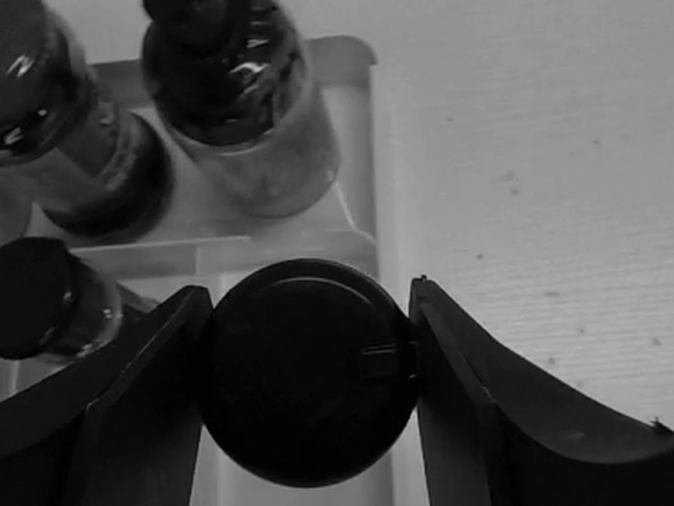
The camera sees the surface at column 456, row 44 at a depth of 14.2 in.
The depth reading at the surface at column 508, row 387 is 3.5 in.
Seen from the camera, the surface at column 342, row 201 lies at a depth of 13.4 in.
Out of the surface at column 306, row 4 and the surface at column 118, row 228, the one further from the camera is the surface at column 306, row 4.
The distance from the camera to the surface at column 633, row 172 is 13.0 in.
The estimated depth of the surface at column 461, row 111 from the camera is 13.8 in.
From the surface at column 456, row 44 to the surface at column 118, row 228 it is 7.5 in.
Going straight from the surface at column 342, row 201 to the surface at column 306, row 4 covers 4.6 in.
